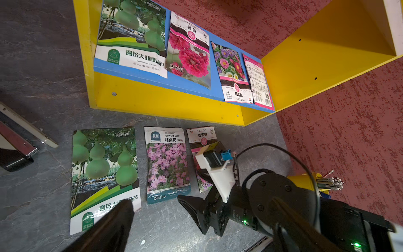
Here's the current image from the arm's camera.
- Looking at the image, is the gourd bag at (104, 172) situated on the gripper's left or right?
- Left
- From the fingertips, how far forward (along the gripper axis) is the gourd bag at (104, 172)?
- Around 15.4 centimeters
